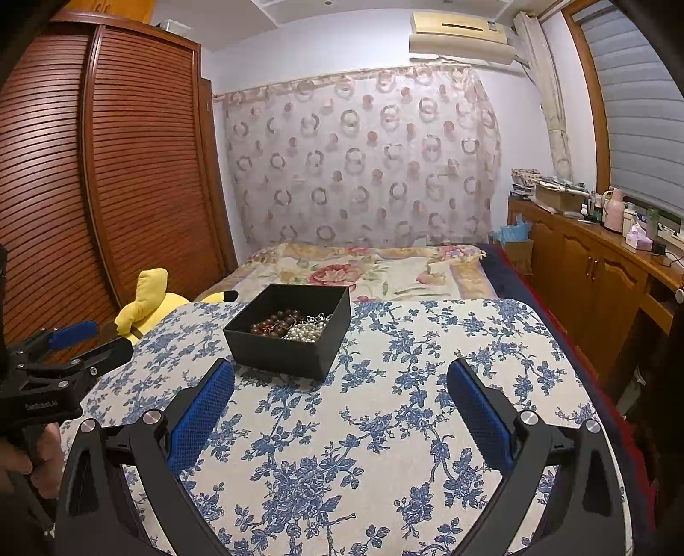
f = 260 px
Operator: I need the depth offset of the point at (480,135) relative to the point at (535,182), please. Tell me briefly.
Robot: About 25 centimeters.
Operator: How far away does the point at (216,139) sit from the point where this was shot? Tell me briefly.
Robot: Estimated at 190 centimeters.
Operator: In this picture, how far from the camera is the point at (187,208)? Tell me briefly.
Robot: Roughly 109 centimeters from the viewpoint.
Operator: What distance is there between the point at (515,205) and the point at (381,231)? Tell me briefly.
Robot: Roughly 117 centimeters in a straight line.
